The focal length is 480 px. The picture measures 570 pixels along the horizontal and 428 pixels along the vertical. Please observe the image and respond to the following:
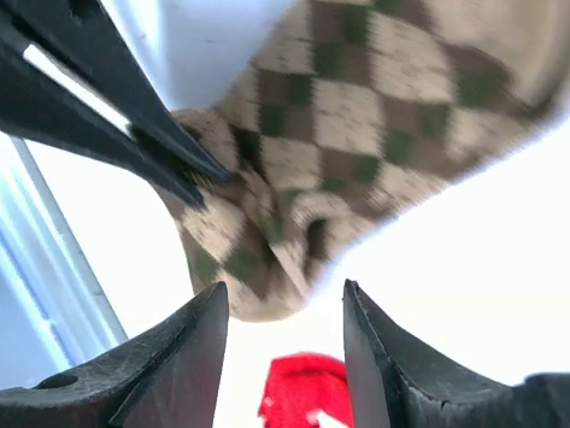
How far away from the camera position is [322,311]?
214 mm

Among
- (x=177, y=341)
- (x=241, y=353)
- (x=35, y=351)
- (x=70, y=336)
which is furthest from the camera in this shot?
(x=35, y=351)

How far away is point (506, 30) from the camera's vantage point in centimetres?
12.4

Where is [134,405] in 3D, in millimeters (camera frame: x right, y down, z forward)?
(-22, 29, 70)

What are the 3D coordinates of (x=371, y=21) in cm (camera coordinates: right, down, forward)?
(2.6, -5.8, 14.5)

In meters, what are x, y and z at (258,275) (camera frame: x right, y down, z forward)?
(-0.010, 0.024, 0.181)

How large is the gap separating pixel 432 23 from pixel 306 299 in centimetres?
11.4

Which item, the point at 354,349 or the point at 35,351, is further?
the point at 35,351

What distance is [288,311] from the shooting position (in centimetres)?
20.3

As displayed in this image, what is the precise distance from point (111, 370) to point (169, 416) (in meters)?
0.015

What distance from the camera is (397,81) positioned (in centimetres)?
14.9

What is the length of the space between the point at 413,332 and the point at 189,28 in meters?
0.154

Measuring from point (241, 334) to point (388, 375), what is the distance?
0.181 metres

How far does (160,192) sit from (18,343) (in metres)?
0.299

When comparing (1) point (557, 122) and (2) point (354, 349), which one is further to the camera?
(1) point (557, 122)

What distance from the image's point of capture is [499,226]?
158 mm

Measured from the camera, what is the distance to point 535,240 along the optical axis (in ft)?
0.504

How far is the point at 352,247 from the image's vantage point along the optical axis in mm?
193

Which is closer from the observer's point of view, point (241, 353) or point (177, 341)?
point (177, 341)

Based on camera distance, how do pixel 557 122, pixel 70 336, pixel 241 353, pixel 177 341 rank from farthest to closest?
pixel 70 336, pixel 241 353, pixel 557 122, pixel 177 341

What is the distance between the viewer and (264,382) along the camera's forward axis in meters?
0.253

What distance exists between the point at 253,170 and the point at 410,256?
7.0 cm

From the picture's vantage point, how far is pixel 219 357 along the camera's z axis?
0.135m
